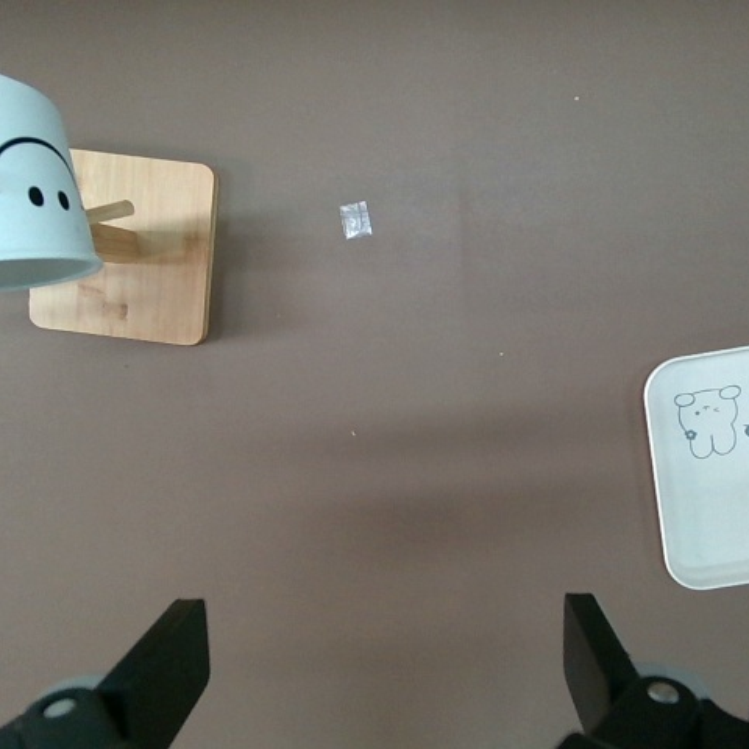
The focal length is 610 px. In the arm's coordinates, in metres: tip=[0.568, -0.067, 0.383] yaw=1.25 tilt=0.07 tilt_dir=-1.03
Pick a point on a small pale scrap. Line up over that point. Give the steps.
Small pale scrap: at (354, 217)
Where the gripper would land: (436, 389)
Gap right in the image ≈ -0.068 m
Gap up in the image ≈ 0.153 m
Image right, in the arm's axes = (cos(yaw), sin(yaw)) = (cos(1.25), sin(1.25)) = (0.315, 0.949)
Image up, in the arm's axes = (-sin(yaw), cos(yaw)) = (-0.949, 0.315)
Move = gap right × image right + gap up × image up = -0.068 × (0.315, 0.949) + 0.153 × (-0.949, 0.315) = (-0.167, -0.016) m
Goal = tip + move = (0.568, -0.067) + (-0.167, -0.016) = (0.401, -0.083) m
Distance to move = √((-0.167)² + (-0.016)²) = 0.168 m
Lined up before moving (within 0.02 m)? 0.168 ≥ 0.02, so no
